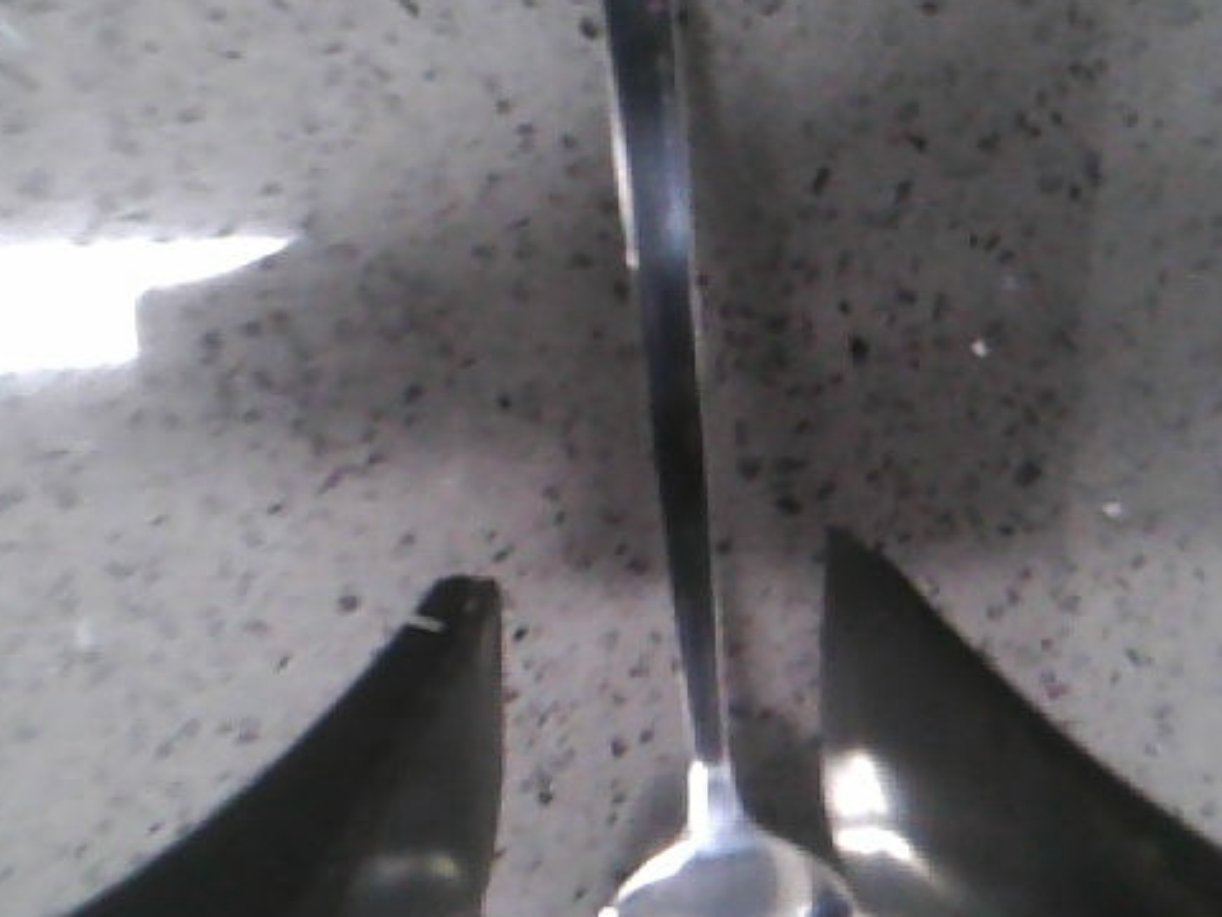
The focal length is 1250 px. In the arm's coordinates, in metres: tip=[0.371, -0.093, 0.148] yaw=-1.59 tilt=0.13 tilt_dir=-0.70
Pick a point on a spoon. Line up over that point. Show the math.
Spoon: at (731, 897)
Spot straight below the gripper: (649, 515)
Error right in the picture ≈ 0.010 m
Error up in the picture ≈ -0.056 m
Picture right, in the arm's axes = (cos(yaw), sin(yaw)) = (cos(-1.59), sin(-1.59)) = (-0.019, -1.000)
Picture up, in the arm's axes = (-sin(yaw), cos(yaw)) = (1.000, -0.019)
Move = error right × picture right + error up × picture up = 0.010 × (-0.019, -1.000) + (-0.056) × (1.000, -0.019) = (-0.056, -0.009) m
Goal = tip + move = (0.371, -0.093) + (-0.056, -0.009) = (0.315, -0.102) m
Distance to move = √((-0.056)² + (-0.009)²) = 0.057 m
Already lined up (within 0.02 m)? 0.057 ≥ 0.02, so no
